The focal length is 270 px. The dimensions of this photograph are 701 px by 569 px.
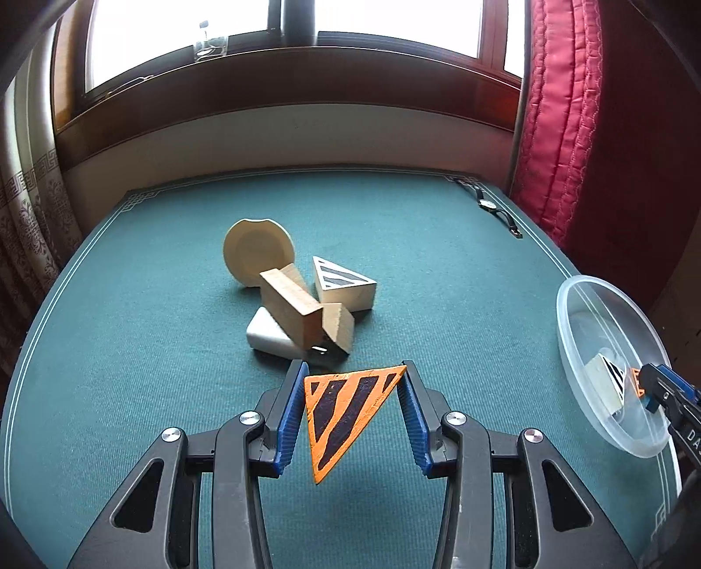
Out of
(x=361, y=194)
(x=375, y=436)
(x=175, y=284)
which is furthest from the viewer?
(x=361, y=194)

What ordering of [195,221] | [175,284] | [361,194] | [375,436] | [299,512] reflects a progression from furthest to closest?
[361,194], [195,221], [175,284], [375,436], [299,512]

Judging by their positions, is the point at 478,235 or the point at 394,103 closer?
the point at 478,235

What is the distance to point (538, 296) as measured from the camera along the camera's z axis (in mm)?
251

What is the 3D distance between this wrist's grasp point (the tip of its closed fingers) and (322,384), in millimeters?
36

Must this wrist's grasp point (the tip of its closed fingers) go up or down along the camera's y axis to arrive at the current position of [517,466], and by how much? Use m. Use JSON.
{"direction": "down", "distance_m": 0.016}

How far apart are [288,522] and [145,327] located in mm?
199

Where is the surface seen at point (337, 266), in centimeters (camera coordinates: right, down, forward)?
(-1.0, -2.4, 21.5)

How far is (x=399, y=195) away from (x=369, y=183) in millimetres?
60

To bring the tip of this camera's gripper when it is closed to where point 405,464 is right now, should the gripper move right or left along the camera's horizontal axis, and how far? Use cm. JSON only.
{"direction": "right", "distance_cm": 3.4}

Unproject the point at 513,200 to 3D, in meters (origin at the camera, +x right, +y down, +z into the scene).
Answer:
(0.327, -0.192, 0.448)

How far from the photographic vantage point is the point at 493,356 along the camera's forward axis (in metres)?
0.197

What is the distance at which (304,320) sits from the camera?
14.9 cm

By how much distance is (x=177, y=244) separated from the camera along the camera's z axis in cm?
28.0

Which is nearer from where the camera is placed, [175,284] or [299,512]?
[299,512]

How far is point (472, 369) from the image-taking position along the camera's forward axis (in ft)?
0.618

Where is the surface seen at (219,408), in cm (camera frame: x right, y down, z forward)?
(-8.8, 7.5, 15.6)

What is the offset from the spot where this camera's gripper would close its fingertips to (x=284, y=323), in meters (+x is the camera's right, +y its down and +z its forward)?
(-0.043, -0.017, 0.041)

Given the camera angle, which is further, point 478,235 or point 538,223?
point 538,223

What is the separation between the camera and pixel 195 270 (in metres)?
0.248

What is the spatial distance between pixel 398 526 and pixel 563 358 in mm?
189

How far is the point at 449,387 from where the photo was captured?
0.178 meters

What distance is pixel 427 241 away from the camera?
0.303 metres

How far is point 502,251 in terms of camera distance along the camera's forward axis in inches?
11.99

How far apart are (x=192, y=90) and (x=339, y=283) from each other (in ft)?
1.517

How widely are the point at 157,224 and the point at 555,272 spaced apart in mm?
562

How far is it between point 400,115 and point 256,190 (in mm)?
298
